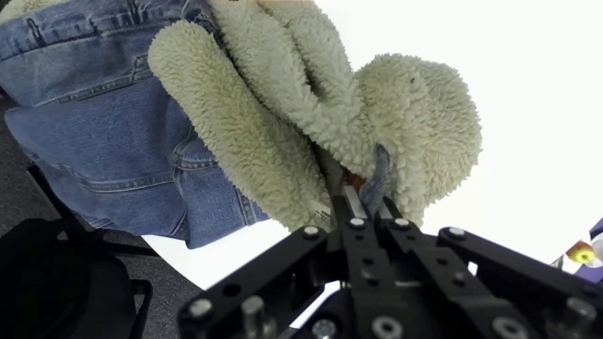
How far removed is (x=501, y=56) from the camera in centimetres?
56.4

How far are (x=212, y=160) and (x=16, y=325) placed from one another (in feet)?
2.060

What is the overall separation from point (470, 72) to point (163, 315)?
161.0 cm

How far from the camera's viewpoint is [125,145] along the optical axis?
42.3 centimetres

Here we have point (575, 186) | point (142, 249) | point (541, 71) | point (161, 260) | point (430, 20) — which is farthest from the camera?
point (161, 260)

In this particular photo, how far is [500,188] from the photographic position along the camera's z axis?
0.663 m

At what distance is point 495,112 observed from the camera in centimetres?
60.0

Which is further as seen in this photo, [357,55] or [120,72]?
[357,55]

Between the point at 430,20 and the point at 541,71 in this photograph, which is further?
the point at 541,71

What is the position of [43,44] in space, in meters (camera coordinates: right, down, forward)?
(-0.324, -0.160, 0.414)

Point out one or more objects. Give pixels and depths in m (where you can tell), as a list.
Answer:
- stuffed animal [264, 146]
- tabletop [527, 94]: 0.597 m

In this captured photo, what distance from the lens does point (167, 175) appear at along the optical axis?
1.414ft

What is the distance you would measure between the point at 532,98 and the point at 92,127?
2.403ft

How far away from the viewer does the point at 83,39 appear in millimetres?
412

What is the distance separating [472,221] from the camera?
684 mm

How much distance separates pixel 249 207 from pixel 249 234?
16.8 centimetres

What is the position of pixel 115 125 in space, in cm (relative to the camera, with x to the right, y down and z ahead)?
(-23.4, -5.6, 41.7)

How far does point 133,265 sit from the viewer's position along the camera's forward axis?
4.616 feet
